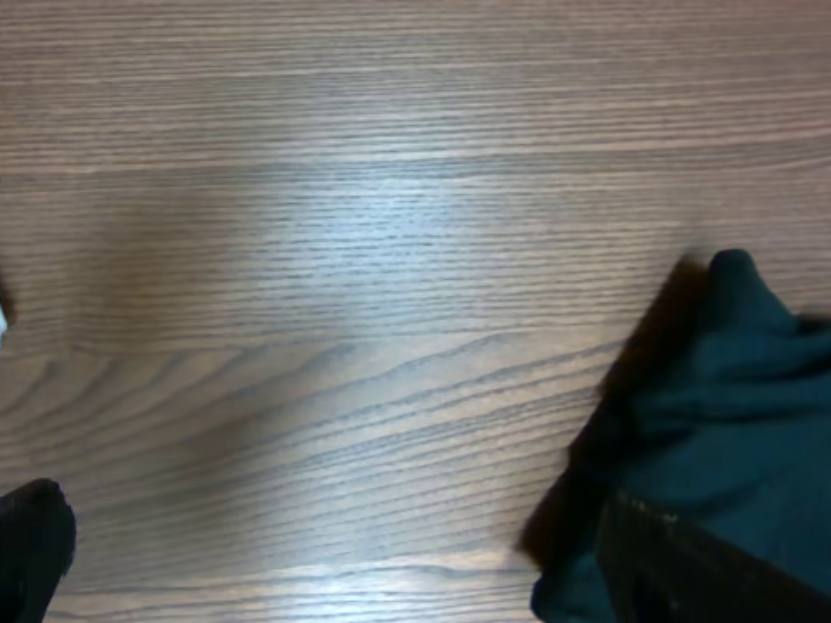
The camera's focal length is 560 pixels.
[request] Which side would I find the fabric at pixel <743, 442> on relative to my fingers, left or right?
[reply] right
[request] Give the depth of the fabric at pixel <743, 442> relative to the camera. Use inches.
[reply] 11.2 in
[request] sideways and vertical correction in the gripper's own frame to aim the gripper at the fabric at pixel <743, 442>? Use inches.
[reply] right by 8.2 in / down by 4.4 in
